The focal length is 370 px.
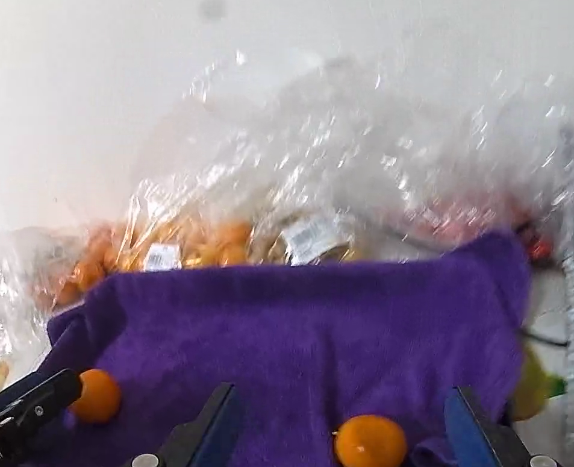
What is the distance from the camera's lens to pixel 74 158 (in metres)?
0.458

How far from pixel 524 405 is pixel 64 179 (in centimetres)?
58.9

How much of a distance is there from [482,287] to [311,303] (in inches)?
4.86

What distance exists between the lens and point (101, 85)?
0.407 metres

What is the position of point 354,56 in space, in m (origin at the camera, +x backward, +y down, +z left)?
(-0.357, -0.190, -0.064)

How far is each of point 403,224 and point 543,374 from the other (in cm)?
15.7

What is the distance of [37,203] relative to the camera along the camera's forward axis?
1.654 ft

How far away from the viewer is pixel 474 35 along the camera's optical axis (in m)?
0.321

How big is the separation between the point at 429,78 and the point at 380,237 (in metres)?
0.128

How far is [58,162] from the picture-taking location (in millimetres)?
465

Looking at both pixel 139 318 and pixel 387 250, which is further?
pixel 139 318

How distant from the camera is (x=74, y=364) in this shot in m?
0.267

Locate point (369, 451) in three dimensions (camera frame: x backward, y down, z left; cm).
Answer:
(-14.3, 9.7, -3.5)

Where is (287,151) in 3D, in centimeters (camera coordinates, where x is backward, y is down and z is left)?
(-35.6, -8.0, 0.1)

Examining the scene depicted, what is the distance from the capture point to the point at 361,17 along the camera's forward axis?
0.337 meters

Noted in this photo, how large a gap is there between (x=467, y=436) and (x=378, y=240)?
0.700 feet

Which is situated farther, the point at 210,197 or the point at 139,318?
the point at 210,197

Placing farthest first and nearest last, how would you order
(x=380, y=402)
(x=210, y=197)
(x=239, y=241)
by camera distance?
(x=210, y=197) → (x=239, y=241) → (x=380, y=402)

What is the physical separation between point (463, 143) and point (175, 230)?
0.934 feet

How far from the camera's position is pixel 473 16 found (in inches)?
12.25

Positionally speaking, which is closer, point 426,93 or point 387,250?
point 426,93

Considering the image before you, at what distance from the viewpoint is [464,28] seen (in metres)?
0.320

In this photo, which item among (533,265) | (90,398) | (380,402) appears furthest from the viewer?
(533,265)
